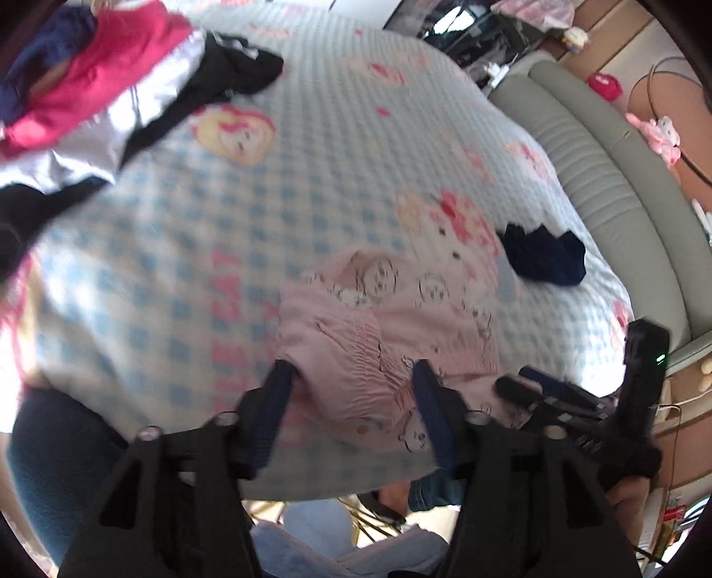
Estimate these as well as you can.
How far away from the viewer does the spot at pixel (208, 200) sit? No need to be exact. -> Estimated at 21 centimeters.
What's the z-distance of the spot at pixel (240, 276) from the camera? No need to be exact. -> It's 19 centimeters away.
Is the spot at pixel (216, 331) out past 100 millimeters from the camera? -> yes
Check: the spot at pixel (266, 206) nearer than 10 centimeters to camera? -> no
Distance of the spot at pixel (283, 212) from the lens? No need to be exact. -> About 24 centimeters from the camera.
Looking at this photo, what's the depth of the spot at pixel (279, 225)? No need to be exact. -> Roughly 23 centimeters from the viewpoint.
